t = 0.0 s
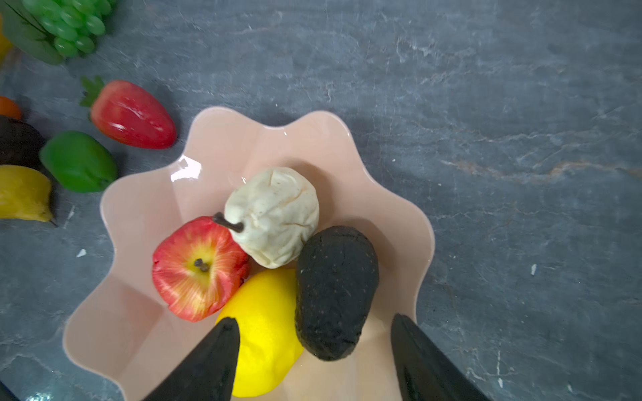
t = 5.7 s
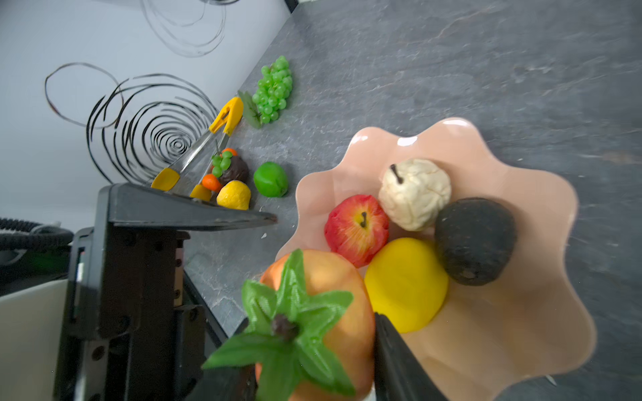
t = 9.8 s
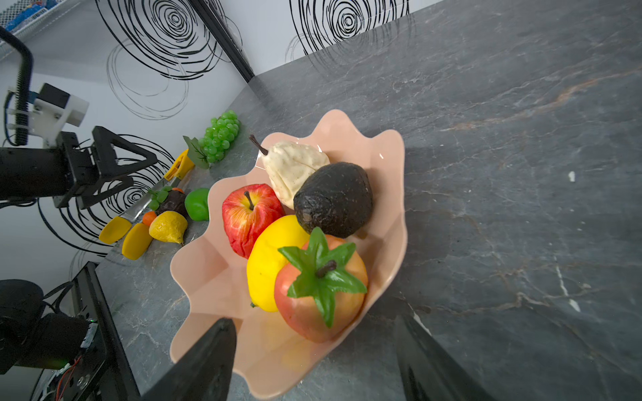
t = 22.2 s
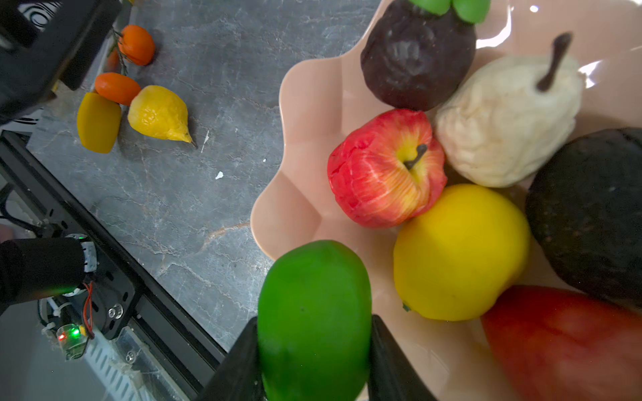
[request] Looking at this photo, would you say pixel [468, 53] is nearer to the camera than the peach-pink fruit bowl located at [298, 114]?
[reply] yes
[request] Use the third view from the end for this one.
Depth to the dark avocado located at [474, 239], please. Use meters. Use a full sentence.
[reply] The dark avocado located at [474, 239] is at a depth of 0.158 m.
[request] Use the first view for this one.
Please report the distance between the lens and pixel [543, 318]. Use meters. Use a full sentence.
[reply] Pixel [543, 318] is at a depth of 0.182 m.
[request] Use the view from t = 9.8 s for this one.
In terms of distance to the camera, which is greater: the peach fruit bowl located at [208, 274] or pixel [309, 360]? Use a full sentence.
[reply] Of the pair the peach fruit bowl located at [208, 274] and pixel [309, 360], the one farther out is the peach fruit bowl located at [208, 274].
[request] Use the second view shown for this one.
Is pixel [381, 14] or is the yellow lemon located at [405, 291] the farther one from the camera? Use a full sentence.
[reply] When pixel [381, 14] and the yellow lemon located at [405, 291] are compared by camera distance, the farther is pixel [381, 14].
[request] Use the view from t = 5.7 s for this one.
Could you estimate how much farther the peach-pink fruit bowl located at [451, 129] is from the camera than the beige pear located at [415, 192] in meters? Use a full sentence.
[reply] Taking the beige pear located at [415, 192] as the reference, the peach-pink fruit bowl located at [451, 129] is farther away by 0.039 m.
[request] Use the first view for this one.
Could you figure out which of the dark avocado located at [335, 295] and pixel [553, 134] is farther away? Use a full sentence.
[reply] Looking at the dark avocado located at [335, 295] and pixel [553, 134], the one further back is pixel [553, 134].
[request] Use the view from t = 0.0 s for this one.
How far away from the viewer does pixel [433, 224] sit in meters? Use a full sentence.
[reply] The camera is separated from pixel [433, 224] by 0.206 m.
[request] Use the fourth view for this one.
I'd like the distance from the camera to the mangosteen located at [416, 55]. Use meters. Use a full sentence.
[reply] In camera coordinates, the mangosteen located at [416, 55] has a depth of 0.112 m.
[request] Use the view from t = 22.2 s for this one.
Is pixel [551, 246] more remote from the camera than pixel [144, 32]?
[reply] no
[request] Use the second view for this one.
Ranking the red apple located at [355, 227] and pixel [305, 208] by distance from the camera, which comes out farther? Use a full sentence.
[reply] Of the red apple located at [355, 227] and pixel [305, 208], the one sitting further away is pixel [305, 208].
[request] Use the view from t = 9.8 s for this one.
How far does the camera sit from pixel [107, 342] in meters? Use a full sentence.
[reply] Measured from the camera, pixel [107, 342] is 0.329 m away.
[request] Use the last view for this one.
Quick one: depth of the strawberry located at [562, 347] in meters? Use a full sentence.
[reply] The strawberry located at [562, 347] sits 0.092 m from the camera.
